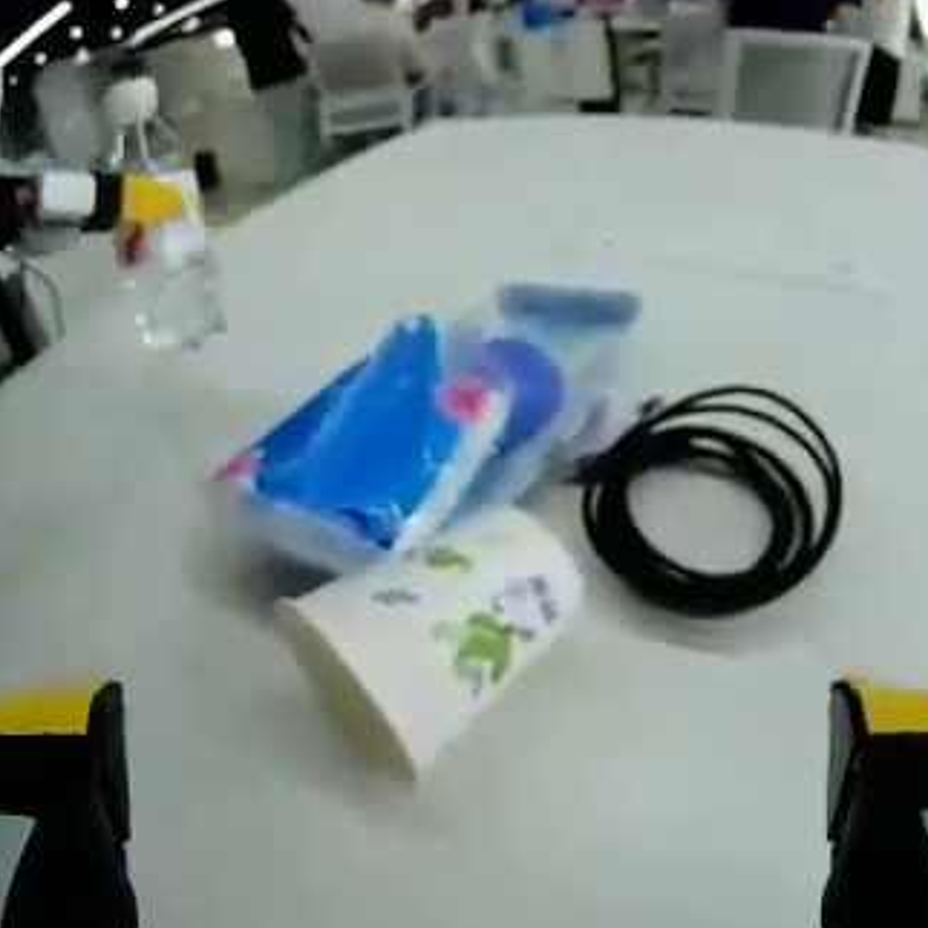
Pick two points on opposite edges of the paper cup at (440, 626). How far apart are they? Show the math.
Actual size ≈ 5.1 cm
Edge pixels: (380, 565), (504, 690)
Size in pixels = √((504 − 380)² + (690 − 565)²) = 176 px
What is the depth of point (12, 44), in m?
3.411
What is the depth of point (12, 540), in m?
0.297
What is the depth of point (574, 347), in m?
0.340
